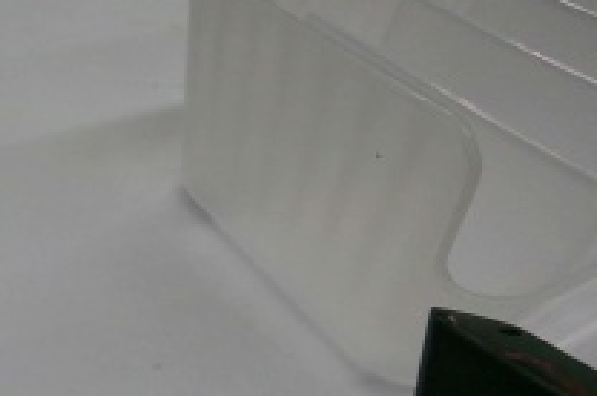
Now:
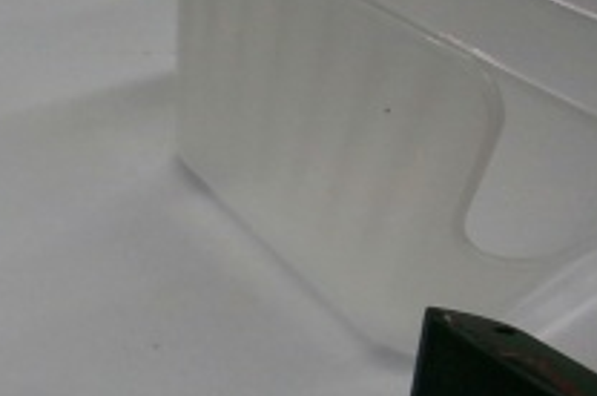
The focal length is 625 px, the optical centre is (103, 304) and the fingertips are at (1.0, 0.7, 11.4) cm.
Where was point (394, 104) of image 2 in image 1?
[385, 148]
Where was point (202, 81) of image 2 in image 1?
[207, 117]
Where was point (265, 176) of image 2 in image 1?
[264, 210]
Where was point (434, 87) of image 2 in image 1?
[421, 134]
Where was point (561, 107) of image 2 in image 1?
[541, 156]
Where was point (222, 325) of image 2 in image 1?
[220, 349]
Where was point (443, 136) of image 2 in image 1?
[427, 180]
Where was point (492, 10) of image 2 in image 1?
[481, 62]
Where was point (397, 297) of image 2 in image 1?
[384, 327]
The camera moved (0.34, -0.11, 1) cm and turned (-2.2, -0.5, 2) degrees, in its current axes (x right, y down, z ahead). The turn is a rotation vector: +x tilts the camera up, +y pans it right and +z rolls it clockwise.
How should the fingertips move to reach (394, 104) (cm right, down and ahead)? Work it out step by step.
Same point in image 1: (385, 148)
Lens distortion: small
Corrected for the turn = (385, 148) rotated by (2.2, 0.5, -2) degrees = (389, 112)
Parallax in y = 112 - 104 = 8 px, too small to triangulate
Depth by eye ~ 14.2 cm
Right of the camera = (x - centre x) * depth / focal length = (394 - 103) * 14.2 / 625 = 6.6 cm
Down from the camera = (y - centre y) * depth / focal length = (104 - 304) * 14.2 / 625 = -4.5 cm
Offset = (right, down, depth) - fingertips = (6.6, -4.5, 14.2) - (1.0, 0.7, 11.4) = (5.6, -5.2, 2.8) cm
Between the fingers? no
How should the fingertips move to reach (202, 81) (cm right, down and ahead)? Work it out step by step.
Same point in image 1: (207, 117)
Lens distortion: small
Corrected for the turn = (207, 117) rotated by (2.2, 0.5, -2) degrees = (207, 87)
Parallax in y = 87 - 81 = 6 px, too small to triangulate
Depth by eye ~ 20.5 cm
Right of the camera = (x - centre x) * depth / focal length = (202 - 103) * 20.5 / 625 = 3.2 cm
Down from the camera = (y - centre y) * depth / focal length = (81 - 304) * 20.5 / 625 = -7.3 cm
Offset = (right, down, depth) - fingertips = (3.2, -7.3, 20.5) - (1.0, 0.7, 11.4) = (2.2, -8.0, 9.1) cm
Between the fingers? no
